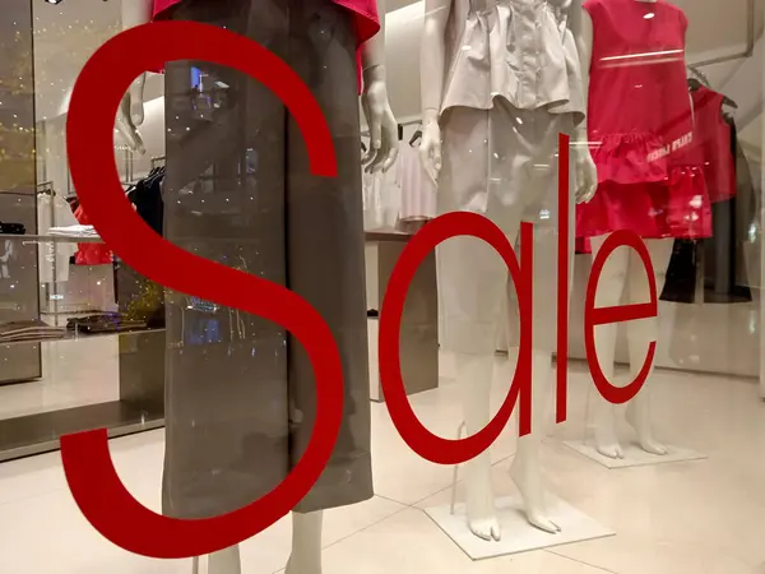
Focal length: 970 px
| the mannequin base plate at [517, 528] span (m) | 0.41 |
| farther from lens, the mannequin base plate at [517, 528] or the white mannequin at [636, 329] | white mannequin |
| the mannequin base plate at [517, 528]–the white mannequin at [636, 329] distance (m) | 0.80 |
